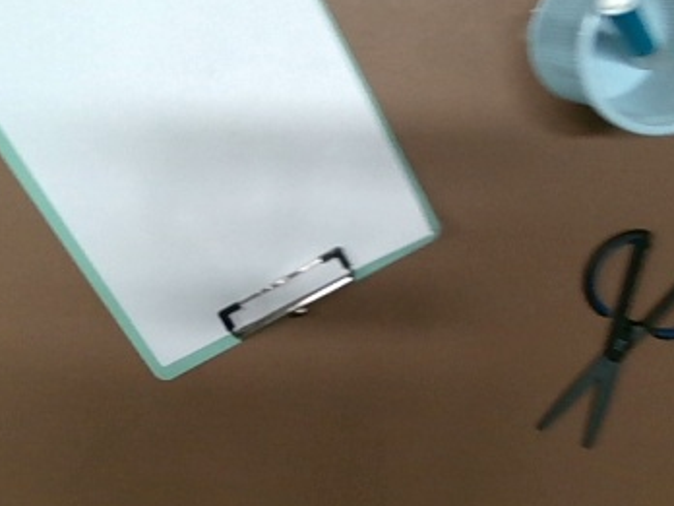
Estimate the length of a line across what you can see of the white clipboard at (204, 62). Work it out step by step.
Real span ≈ 22.2 cm
Edges: (10, 167), (320, 0)
Span in the image = √((320 - 10)² + (167 - 0)²) = 352 px
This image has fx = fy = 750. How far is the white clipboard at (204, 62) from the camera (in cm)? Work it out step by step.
Depth = focal length × real span / span in the image = 750 × 22.2 / 352 = 47.3 cm
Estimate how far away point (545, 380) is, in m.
0.532
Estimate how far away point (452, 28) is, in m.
0.452
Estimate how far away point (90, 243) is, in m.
0.496
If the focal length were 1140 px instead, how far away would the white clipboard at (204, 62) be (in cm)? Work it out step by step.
Depth = focal length × real span / span in the image = 1140 × 22.2 / 352 = 71.9 cm
